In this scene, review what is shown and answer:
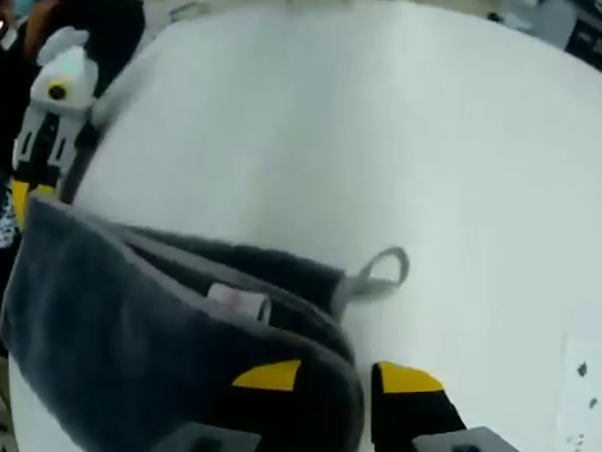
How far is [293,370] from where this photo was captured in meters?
0.092

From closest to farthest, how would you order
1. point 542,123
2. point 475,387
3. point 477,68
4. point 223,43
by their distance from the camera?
point 475,387
point 542,123
point 477,68
point 223,43

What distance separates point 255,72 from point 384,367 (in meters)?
0.279

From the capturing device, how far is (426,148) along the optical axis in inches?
7.16

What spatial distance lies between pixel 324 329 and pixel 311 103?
178mm

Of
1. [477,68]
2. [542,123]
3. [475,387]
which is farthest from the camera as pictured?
[477,68]

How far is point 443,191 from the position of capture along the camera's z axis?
0.544 feet

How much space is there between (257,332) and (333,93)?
7.74 inches

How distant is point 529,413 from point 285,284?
17.6 centimetres

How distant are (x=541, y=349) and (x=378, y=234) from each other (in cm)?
13.4

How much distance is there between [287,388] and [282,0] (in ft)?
1.675

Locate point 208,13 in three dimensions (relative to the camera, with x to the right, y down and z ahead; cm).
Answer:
(-18.6, -39.6, 38.5)

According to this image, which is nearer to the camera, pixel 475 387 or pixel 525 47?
pixel 475 387

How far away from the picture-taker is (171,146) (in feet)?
0.743

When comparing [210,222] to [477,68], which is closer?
[210,222]

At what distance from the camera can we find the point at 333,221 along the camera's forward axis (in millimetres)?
170

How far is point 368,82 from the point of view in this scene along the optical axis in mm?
220

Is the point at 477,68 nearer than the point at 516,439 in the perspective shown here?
No

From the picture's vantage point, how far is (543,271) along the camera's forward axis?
13.0 cm

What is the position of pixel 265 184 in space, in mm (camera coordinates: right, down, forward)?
(-24, -28, 189)

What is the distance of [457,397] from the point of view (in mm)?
113

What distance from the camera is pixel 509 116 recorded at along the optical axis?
185 mm

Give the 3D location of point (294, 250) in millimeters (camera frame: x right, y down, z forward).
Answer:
(-4, 14, 166)
